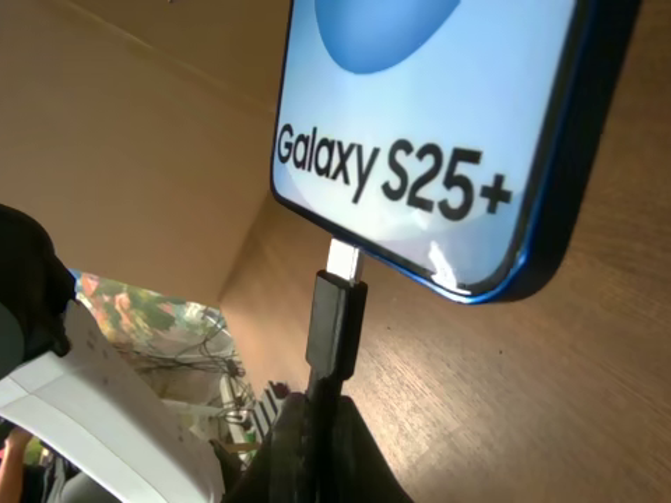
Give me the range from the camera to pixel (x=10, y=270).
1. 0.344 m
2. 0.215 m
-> 2. 0.215 m
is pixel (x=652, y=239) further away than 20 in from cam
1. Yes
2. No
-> 2. No
